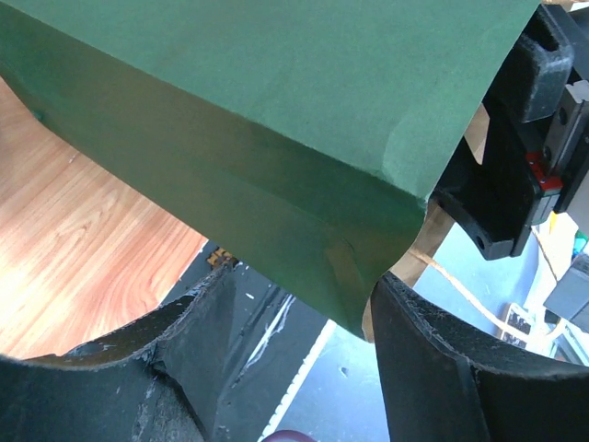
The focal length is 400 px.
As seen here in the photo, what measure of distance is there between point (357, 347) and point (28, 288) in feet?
1.01

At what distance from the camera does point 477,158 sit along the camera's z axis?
0.676 ft

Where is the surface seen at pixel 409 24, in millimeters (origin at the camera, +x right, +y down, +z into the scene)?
(30, -52, 104)

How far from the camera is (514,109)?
0.12 meters

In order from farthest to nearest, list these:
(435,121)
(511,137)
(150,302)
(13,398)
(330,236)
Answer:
(150,302), (511,137), (330,236), (435,121), (13,398)

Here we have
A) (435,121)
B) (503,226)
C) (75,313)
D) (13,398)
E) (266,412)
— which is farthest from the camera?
(266,412)

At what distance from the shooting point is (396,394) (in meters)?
0.10

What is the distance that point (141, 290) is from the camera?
0.32 m

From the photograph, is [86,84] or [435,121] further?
[86,84]

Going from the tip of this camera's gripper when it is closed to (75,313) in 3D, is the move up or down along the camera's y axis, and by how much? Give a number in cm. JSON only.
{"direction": "down", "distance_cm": 4.8}

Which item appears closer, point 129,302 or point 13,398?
point 13,398

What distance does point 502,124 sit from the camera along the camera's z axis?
164mm

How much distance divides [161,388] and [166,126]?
10.1 centimetres

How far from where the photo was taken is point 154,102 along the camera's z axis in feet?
0.45

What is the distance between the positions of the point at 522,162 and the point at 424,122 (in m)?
0.09

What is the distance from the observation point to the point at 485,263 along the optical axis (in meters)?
0.57

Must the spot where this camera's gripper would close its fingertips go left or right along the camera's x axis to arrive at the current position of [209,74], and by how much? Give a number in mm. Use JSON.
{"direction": "left", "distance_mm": 29}

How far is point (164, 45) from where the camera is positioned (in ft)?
0.42

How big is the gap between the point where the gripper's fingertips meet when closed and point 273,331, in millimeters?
241

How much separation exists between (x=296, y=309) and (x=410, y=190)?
0.32 m

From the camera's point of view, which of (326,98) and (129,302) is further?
(129,302)

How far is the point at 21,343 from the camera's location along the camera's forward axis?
0.894 feet

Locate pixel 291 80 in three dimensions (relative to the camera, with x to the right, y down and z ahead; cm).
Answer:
(-0.1, -3.8, 10.8)

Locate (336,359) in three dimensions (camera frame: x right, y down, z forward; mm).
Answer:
(44, 145, 414)

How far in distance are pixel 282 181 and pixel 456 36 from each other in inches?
2.33

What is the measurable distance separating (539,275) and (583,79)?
61.4 cm

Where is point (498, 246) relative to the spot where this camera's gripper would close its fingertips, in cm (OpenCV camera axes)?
(9.4, -0.7, 3.6)
